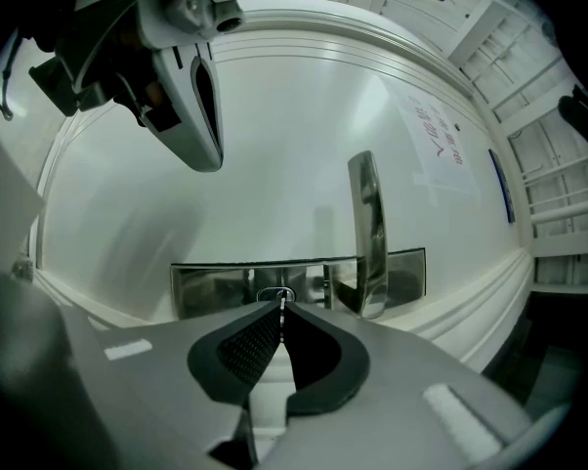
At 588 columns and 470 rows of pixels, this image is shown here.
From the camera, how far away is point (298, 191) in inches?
6.48

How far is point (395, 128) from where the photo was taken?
0.192m

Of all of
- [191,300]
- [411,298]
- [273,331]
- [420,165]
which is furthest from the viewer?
[420,165]

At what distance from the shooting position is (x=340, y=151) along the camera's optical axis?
176mm

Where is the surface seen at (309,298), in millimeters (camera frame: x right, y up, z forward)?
(15, -62, 138)

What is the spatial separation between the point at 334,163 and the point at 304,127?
0.227 feet

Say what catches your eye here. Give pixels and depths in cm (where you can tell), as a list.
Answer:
- round keyhole [285, 295]
- handle [369, 232]: 9.8 cm
- plate [212, 285]: 13.6 cm

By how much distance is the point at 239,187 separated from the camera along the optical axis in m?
0.160

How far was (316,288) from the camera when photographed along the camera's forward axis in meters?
0.141

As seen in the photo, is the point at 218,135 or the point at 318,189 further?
the point at 318,189

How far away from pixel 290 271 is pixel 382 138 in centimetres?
23.9

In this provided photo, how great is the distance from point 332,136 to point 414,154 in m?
0.150

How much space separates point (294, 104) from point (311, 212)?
17.8 centimetres

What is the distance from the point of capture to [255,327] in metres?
0.068

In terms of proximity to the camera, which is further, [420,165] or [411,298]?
[420,165]

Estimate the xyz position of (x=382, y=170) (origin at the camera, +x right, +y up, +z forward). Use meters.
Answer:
(0.124, 0.089, 0.178)

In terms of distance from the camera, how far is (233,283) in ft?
0.451

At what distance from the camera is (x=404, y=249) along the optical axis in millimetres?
167
